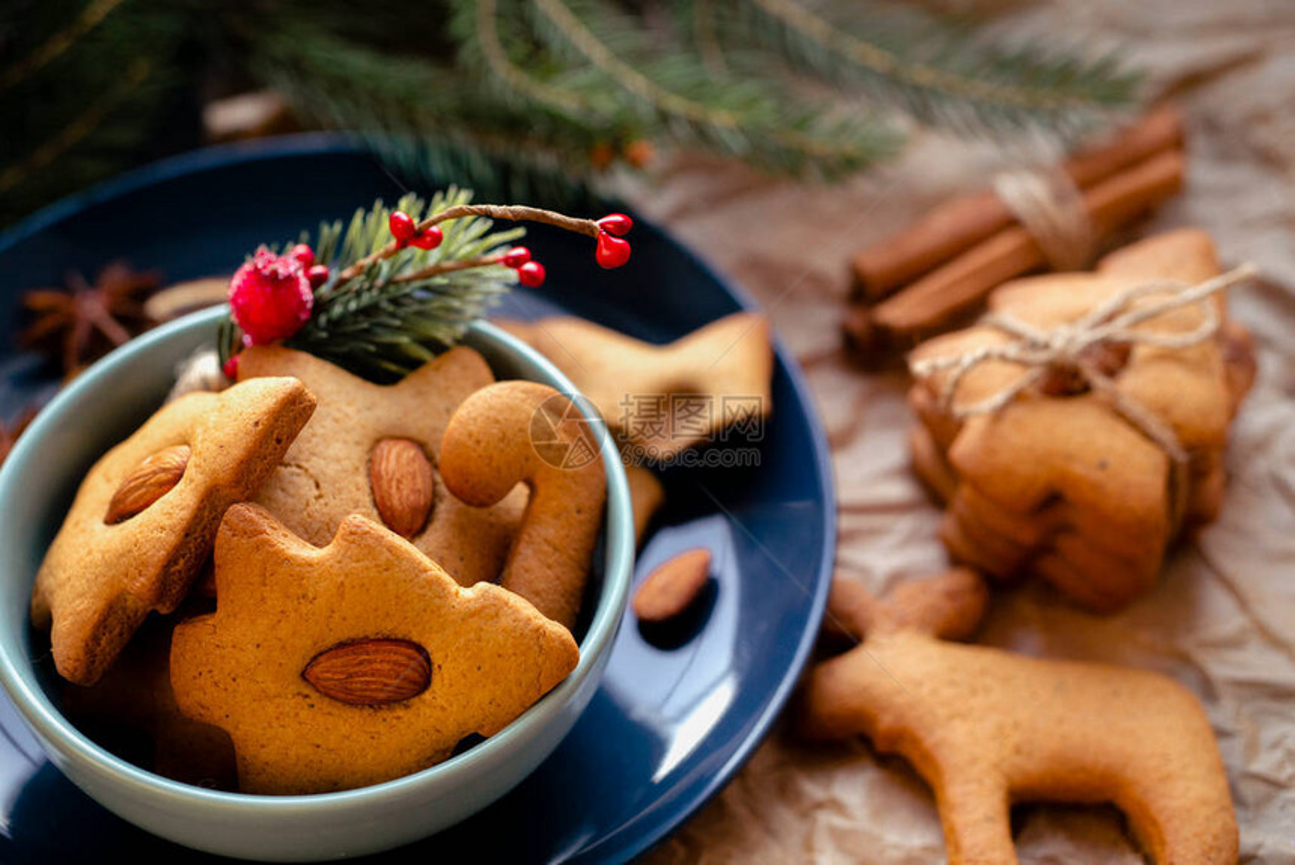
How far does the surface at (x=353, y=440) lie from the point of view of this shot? Its depth is about 28.7 centimetres.
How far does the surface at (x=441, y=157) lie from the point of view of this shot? Its depth is about 38.5 centimetres.
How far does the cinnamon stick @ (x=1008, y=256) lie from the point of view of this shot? Its depth is about 40.7 centimetres.
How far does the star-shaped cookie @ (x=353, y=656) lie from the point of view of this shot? Its depth is about 27.0 centimetres.
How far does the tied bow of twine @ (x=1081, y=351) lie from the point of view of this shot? Its depth is about 34.9 centimetres.
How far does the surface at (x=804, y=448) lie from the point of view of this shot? Its depth is about 34.6 centimetres.
